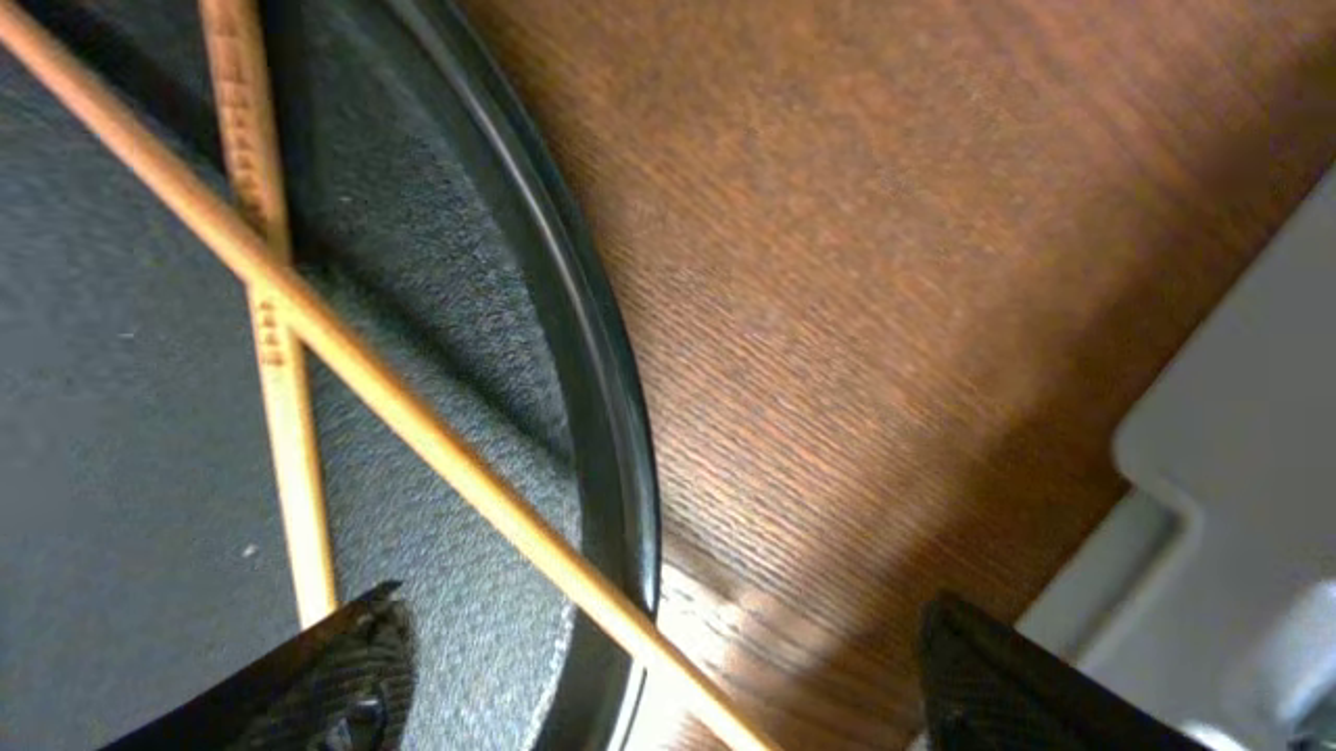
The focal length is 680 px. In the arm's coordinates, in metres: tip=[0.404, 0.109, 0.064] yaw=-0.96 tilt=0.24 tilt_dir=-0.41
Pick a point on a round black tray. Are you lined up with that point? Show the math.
Round black tray: at (126, 480)
Where the gripper would land: (606, 450)
Gap right in the image ~ -0.102 m
Gap up in the image ~ -0.003 m
Image right, in the arm's axes = (cos(yaw), sin(yaw)) = (cos(-0.96), sin(-0.96)) = (0.574, -0.819)
Image up, in the arm's axes = (-sin(yaw), cos(yaw)) = (0.819, 0.574)
Move = gap right * image right + gap up * image up = -0.102 * (0.574, -0.819) + (-0.003) * (0.819, 0.574) = (-0.061, 0.082) m
New position = tip + move = (0.404, 0.109) + (-0.061, 0.082) = (0.343, 0.191) m
Length of the move = sqrt((-0.061)**2 + 0.082**2) = 0.102 m
Lined up (within 0.02 m)? 0.102 >= 0.02, so no
